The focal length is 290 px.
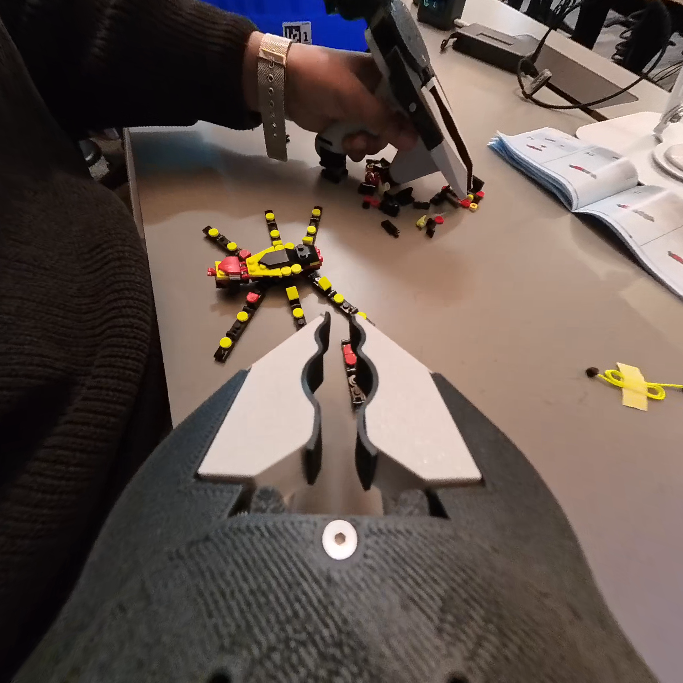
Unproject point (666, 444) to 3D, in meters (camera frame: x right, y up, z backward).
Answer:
(0.216, -0.068, -0.190)

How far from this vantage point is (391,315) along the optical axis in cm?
23.1

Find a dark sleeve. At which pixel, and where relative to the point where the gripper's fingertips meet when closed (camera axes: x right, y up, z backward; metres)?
[157,64], offset (-0.155, 0.219, -0.089)

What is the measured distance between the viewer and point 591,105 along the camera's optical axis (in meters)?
0.38

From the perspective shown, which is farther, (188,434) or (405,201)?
(405,201)

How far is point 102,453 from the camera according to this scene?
0.486 ft

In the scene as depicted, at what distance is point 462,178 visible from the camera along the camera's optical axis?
267mm

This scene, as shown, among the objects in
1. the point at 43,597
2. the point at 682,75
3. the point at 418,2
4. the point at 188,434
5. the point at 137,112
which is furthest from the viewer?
the point at 418,2

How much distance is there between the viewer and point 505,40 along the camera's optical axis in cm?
45.8

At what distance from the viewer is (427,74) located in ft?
0.81

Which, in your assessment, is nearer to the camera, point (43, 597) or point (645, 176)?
point (43, 597)

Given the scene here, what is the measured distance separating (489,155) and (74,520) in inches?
18.95

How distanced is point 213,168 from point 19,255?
0.739 feet

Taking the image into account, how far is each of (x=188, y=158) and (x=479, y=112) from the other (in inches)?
14.98

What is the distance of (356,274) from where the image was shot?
0.25 metres

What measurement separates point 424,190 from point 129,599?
1.158 feet

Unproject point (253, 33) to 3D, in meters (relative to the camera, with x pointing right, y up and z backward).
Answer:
(-0.075, 0.261, -0.243)

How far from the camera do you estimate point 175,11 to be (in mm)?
229
